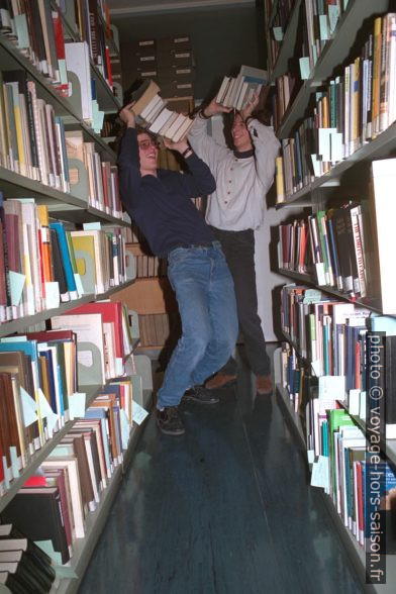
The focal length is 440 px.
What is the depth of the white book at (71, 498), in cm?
147.9
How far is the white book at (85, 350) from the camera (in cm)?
190.9
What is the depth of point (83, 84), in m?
2.002
